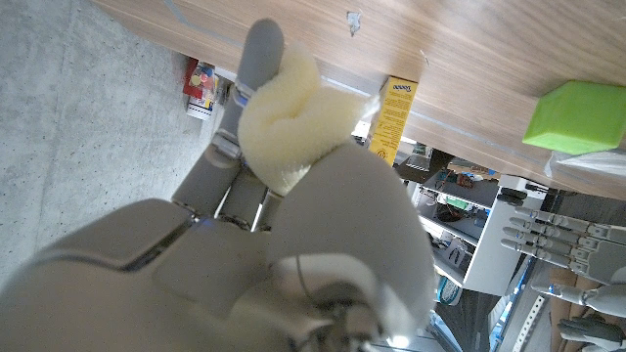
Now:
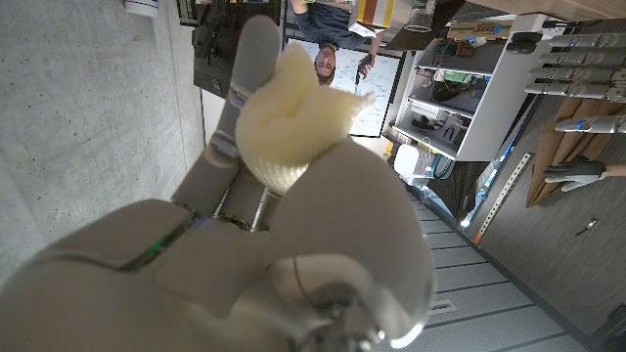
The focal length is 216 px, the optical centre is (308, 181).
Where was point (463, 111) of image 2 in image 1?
[466, 237]
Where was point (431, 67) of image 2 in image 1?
[434, 190]
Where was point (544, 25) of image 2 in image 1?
[527, 187]
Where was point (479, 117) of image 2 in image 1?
[483, 247]
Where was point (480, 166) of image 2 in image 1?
[491, 300]
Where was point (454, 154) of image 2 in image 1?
[460, 279]
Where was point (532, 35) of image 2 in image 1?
[517, 193]
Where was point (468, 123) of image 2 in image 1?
[472, 250]
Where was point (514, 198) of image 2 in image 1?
[536, 348]
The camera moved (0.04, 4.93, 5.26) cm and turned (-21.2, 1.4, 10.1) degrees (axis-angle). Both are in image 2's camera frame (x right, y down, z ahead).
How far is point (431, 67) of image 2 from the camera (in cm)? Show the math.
In image 1: (434, 190)
Lens distortion: small, but non-square pixels can throw off triangulation
Depth by eye ≈ 213.9 cm
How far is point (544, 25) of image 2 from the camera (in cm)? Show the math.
In image 1: (527, 187)
Lens distortion: small, but non-square pixels can throw off triangulation
Depth by eye ≈ 67.4 cm
